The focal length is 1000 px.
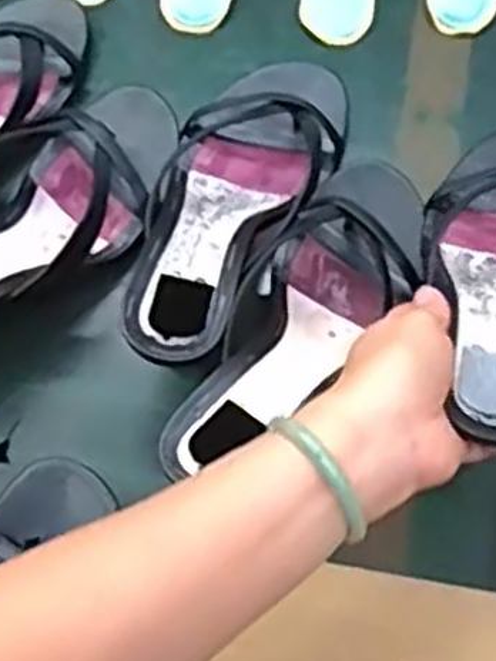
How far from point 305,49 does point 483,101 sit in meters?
0.123

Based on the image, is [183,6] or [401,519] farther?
[183,6]

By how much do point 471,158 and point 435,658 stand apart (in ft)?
0.952

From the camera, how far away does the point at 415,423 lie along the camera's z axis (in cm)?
40.7

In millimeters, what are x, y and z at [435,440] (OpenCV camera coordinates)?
(78, 46, 413)

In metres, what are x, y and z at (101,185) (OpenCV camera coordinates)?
(-0.084, -0.083, 0.582)

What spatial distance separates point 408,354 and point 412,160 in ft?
0.868

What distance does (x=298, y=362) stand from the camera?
53.5 cm

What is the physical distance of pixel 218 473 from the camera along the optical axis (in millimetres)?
397

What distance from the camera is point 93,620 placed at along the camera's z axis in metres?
0.362

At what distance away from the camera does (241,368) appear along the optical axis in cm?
51.8

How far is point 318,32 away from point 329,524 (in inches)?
15.55

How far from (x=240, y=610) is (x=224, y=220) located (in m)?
0.263

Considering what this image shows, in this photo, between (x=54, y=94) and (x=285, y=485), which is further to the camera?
(x=54, y=94)

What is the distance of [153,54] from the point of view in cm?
67.7

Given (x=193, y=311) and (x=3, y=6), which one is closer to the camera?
(x=193, y=311)

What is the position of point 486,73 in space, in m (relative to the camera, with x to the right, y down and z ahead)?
(0.159, -0.171, 0.668)

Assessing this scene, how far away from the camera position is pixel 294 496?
0.386m

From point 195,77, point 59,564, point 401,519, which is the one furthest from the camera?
point 195,77

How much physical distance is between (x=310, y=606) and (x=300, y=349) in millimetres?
139

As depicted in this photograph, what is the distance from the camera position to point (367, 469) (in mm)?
397

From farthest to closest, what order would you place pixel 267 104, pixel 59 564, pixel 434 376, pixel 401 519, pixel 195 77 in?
pixel 195 77
pixel 267 104
pixel 401 519
pixel 434 376
pixel 59 564

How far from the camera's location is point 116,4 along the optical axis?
0.704 meters
